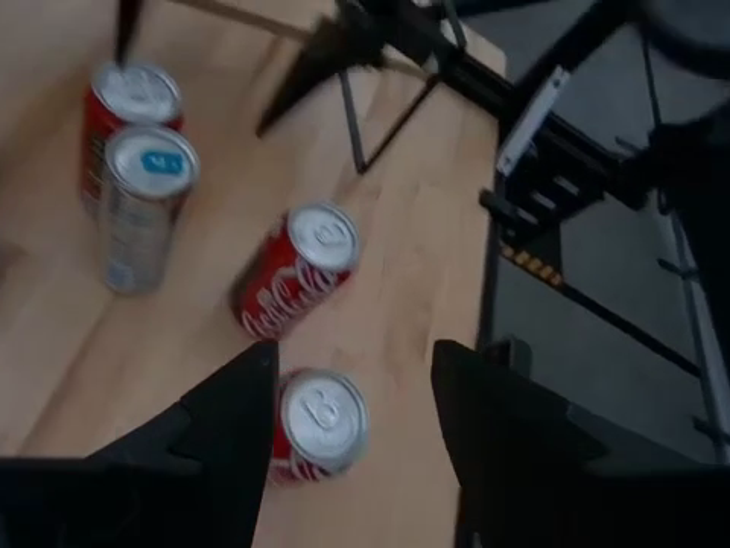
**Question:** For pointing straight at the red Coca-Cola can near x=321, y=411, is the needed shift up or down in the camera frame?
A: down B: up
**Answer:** A

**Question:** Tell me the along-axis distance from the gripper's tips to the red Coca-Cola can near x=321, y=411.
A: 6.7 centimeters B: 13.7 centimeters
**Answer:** B

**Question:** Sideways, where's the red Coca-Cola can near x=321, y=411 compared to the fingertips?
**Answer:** 0.6 centimeters left

